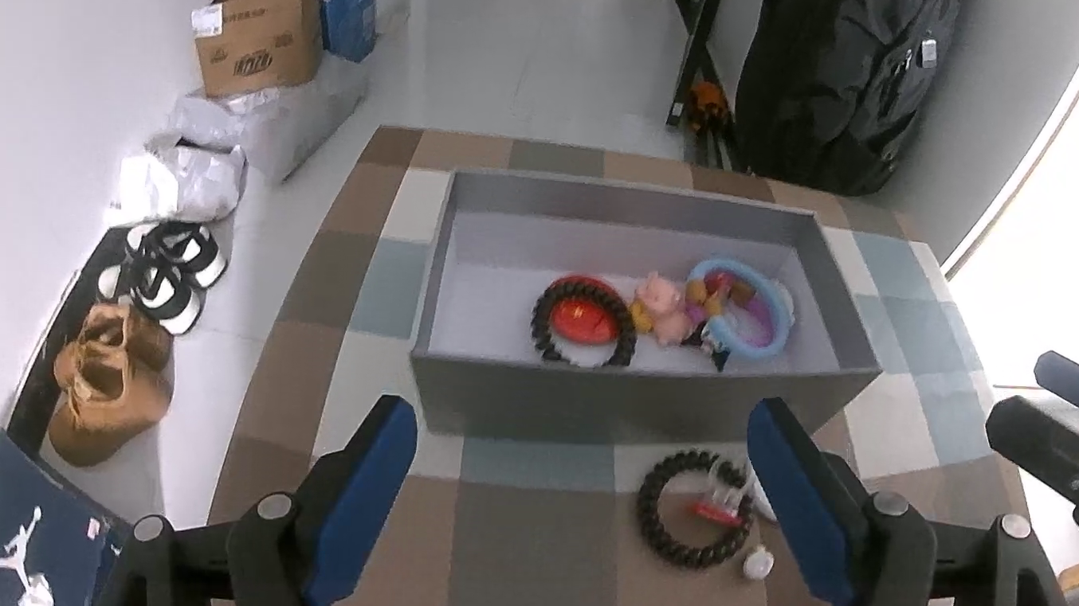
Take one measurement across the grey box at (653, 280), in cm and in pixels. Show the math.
True size ≈ 11.4 cm
Edges: (638, 442), (662, 189)
Size in pixels = √((662 − 638)² + (442 − 189)²) = 254 px
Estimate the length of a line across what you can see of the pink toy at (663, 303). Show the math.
True size ≈ 3.7 cm
Edges: (650, 274), (681, 342)
Size in pixels = √((681 − 650)² + (342 − 274)²) = 75 px
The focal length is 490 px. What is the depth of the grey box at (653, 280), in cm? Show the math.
Distance = focal length × true size / size in pixels = 490 × 11.4 / 254 = 22.0 cm
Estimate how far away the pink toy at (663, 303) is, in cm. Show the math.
Distance = focal length × true size / size in pixels = 490 × 3.7 / 75 = 24.2 cm
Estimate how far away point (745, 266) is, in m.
0.249
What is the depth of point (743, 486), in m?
0.184
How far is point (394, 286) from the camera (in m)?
0.236
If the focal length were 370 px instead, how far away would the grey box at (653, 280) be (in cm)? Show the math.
Distance = focal length × true size / size in pixels = 370 × 11.4 / 254 = 16.6 cm
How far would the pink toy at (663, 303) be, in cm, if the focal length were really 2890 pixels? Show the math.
Distance = focal length × true size / size in pixels = 2890 × 3.7 / 75 = 142.6 cm
